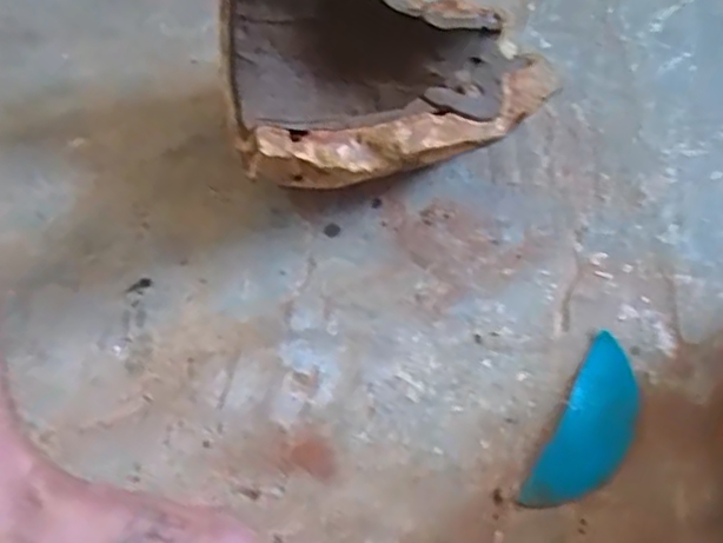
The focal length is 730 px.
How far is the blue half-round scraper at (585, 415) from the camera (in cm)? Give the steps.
Edge pixels: (610, 332), (525, 507)
True size ~ 11.9 cm
Apparent size = sqrt((610 - 525)**2 + (507 - 332)**2) = 195 px
Depth = focal length * true size / apparent size = 730 * 11.9 / 195 = 44.5 cm
